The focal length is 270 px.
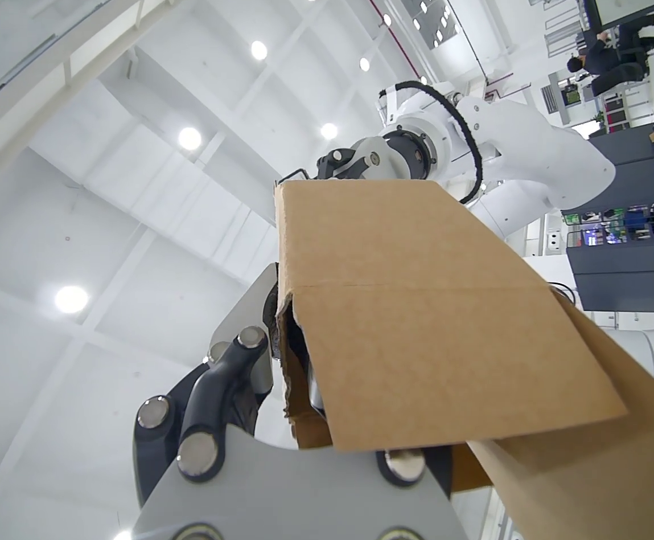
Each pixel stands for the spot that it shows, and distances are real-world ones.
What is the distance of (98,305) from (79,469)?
1646mm

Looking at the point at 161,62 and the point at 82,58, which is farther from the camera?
the point at 161,62

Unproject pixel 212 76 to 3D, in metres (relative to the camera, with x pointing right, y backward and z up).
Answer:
(-1.537, -3.448, 2.564)

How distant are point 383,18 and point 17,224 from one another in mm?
7314

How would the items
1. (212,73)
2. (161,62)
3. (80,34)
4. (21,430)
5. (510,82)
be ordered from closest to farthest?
(80,34) < (21,430) < (161,62) < (212,73) < (510,82)

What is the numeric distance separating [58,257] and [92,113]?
135.0cm

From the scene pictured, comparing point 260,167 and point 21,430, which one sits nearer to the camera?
point 21,430

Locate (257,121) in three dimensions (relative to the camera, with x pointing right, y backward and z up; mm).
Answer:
(-1053, -3924, 2171)

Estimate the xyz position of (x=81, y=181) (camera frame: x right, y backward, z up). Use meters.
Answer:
(-2.144, -2.145, 0.764)

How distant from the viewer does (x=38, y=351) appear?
213.8 cm

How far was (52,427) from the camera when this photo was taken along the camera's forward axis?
2160 millimetres

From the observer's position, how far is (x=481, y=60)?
619.6cm

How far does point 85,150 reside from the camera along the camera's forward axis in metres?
2.149

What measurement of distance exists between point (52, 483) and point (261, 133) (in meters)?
4.707

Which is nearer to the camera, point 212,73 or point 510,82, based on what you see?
point 212,73

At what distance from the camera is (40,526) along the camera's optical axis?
2038 mm

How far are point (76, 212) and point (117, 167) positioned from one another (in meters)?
0.603

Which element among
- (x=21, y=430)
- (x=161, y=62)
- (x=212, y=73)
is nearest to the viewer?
(x=21, y=430)

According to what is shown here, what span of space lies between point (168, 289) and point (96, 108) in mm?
1842

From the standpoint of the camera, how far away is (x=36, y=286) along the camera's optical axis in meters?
2.138

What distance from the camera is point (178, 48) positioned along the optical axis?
311.7cm

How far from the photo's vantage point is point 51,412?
2164 millimetres

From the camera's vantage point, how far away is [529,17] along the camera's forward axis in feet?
17.216
